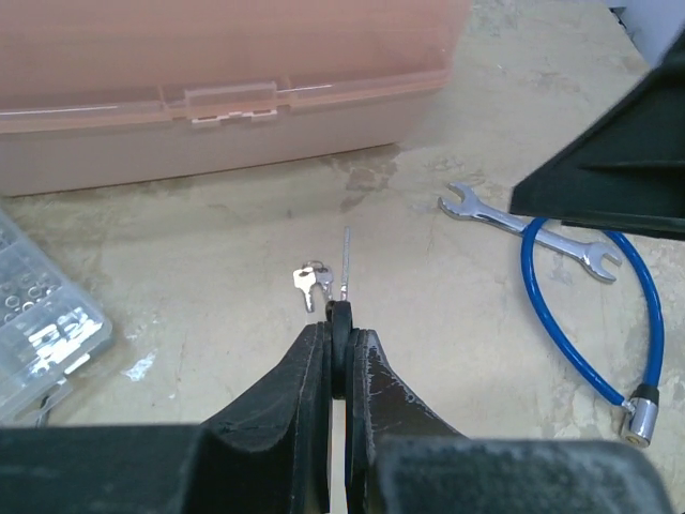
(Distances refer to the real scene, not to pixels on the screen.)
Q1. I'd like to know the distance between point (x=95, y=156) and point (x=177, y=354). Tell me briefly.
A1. Close to 17.4 cm.

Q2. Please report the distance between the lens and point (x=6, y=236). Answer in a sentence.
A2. It's 36.3 cm away.

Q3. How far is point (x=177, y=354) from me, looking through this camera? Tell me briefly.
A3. Close to 38.5 cm.

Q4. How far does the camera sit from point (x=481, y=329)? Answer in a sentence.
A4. Its depth is about 44.7 cm.

